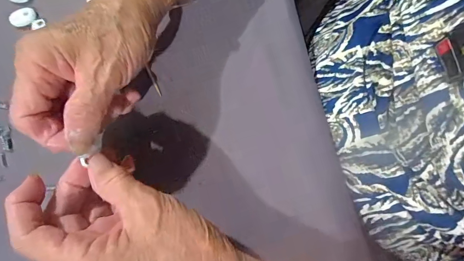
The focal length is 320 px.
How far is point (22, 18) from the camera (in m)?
0.290
